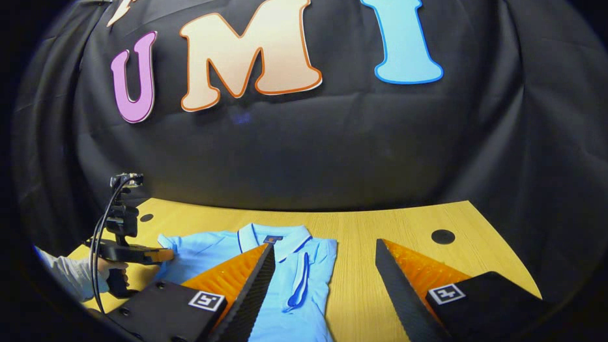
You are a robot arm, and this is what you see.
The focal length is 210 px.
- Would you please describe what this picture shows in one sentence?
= A gripper with black and orange jaws faces a light blue collared shirt on a wooden table, with another gripper device at the left and large colourful letters on a black cloth backdrop.
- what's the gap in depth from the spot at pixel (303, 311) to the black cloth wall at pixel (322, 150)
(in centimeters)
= 21.8
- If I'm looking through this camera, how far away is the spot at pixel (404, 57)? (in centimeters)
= 35.3
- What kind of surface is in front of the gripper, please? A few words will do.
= A light wood-grain tabletop.
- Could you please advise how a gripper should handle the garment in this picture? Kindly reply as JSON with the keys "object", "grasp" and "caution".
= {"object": "light blue collared shirt", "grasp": "pinch a fold or edge of the fabric gently between the jaws", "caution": "lift slowly and avoid pulling hard on the collar or sleeves, so the cloth does not stretch or crease"}
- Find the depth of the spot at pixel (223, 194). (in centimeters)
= 56.7
